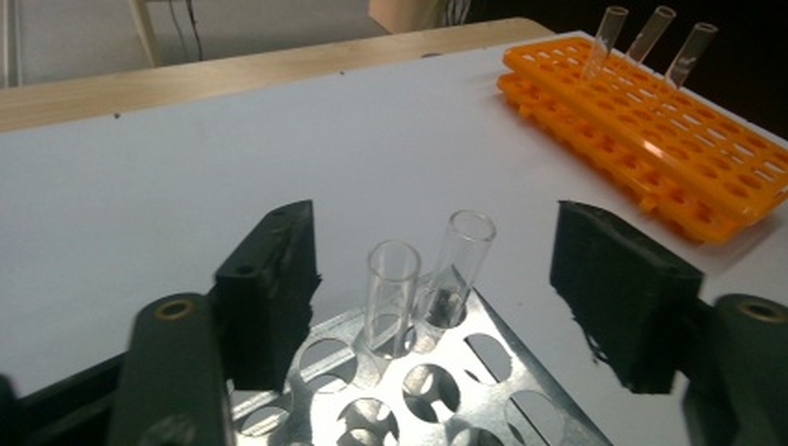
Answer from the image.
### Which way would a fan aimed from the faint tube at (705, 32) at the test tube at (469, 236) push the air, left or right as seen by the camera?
Left

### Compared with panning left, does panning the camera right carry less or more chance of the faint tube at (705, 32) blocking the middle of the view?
More

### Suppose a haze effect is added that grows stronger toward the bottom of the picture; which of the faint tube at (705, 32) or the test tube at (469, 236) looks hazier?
The test tube

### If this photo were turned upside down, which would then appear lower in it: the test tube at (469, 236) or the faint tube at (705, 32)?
The faint tube

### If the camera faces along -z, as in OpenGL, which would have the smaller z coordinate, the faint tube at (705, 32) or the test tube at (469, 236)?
The faint tube

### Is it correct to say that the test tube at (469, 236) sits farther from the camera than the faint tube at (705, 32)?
No

